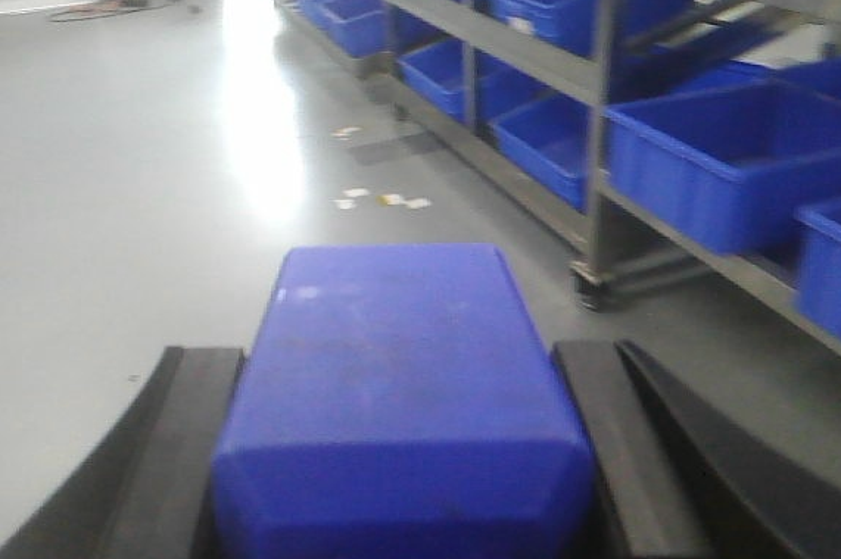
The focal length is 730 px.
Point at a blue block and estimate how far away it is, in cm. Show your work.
Pixel: (404, 433)
Endpoints: (230, 408), (575, 408)
Span in the image = 575 - 230 = 345 px
Actual span ≈ 4.4 cm
Depth = focal length · actual span / span in the image = 730 · 4.4 / 345 = 9.3 cm
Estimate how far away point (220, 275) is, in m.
1.961
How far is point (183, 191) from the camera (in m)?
2.410
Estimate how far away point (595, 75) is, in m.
1.498
